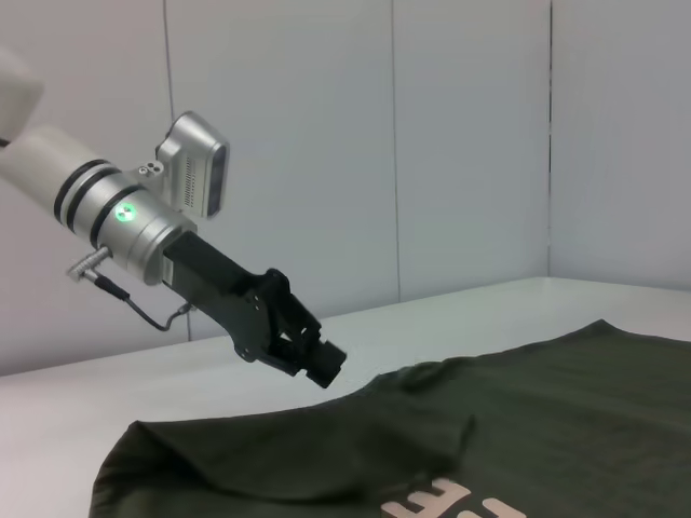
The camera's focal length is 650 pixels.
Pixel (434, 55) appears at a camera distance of 115 cm.
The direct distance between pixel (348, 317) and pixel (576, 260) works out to 53 cm.
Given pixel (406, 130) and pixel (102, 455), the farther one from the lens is pixel (406, 130).
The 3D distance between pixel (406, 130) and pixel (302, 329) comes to 72 cm.
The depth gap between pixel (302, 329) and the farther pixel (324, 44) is 55 cm.
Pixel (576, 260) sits 130 cm from the camera.
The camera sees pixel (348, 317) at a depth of 102 cm.
